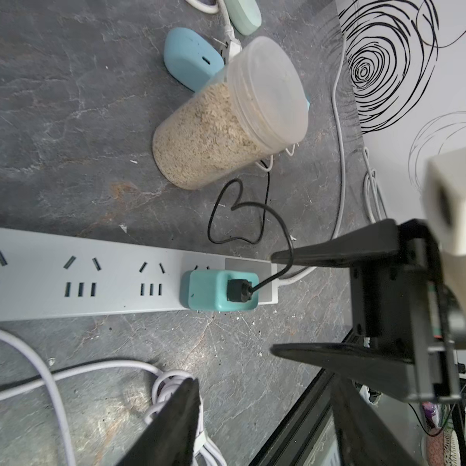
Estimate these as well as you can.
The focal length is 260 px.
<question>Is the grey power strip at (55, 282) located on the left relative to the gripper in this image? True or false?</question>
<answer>True.</answer>
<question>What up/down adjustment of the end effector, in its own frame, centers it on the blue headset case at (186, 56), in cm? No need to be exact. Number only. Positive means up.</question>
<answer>12</answer>
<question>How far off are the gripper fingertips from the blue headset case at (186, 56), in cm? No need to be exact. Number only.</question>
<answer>25</answer>
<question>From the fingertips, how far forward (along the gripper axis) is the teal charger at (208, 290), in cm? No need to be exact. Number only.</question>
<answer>8</answer>
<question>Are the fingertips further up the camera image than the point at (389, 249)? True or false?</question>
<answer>False.</answer>
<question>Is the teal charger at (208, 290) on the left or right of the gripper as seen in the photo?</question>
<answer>left</answer>
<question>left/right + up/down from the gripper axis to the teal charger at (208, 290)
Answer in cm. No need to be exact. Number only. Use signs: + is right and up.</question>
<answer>-4, -2</answer>
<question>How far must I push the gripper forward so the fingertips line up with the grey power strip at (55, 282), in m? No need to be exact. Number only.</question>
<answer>0.05</answer>
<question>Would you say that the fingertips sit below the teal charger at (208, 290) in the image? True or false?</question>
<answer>True.</answer>
